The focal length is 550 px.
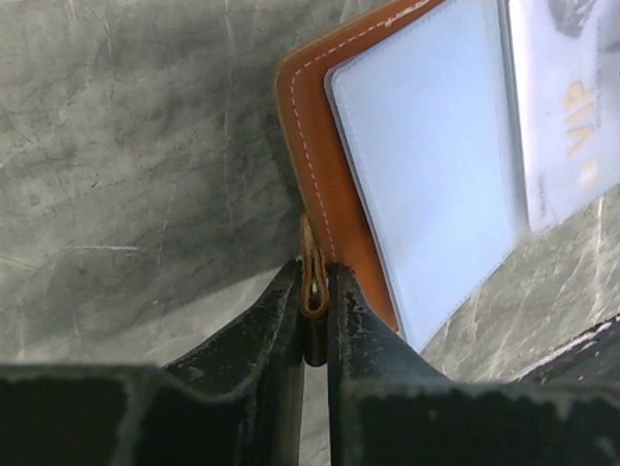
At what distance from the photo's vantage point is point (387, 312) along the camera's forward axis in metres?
0.156

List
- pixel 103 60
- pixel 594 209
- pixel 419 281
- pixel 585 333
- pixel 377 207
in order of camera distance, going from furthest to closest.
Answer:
1. pixel 585 333
2. pixel 594 209
3. pixel 419 281
4. pixel 377 207
5. pixel 103 60

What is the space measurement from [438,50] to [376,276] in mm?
61

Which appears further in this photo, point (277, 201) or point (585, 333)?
point (585, 333)

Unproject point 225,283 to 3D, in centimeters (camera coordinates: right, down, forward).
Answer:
(-2.3, 1.4, 15.3)

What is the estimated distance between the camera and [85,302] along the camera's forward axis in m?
0.137

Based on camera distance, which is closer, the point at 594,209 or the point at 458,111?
the point at 458,111

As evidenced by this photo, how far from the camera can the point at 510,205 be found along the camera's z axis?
6.90 inches

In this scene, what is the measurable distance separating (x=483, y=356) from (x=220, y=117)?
0.538ft

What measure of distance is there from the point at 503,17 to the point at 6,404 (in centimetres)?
14.4

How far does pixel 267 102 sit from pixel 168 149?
0.026 m

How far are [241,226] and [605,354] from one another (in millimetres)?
243

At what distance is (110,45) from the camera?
4.40 inches

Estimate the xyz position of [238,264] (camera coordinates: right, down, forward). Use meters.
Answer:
(-0.020, 0.009, 0.152)

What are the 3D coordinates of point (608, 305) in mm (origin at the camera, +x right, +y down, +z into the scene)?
(152, 37, 269)

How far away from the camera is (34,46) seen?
10.6 centimetres

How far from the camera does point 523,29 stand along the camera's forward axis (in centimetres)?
14.5

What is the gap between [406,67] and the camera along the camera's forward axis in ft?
0.411

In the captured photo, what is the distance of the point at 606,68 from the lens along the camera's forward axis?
16.7cm

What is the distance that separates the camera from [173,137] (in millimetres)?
127

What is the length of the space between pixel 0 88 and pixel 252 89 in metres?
0.052

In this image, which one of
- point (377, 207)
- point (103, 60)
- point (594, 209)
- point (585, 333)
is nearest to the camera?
point (103, 60)

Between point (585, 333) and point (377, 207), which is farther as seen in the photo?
point (585, 333)
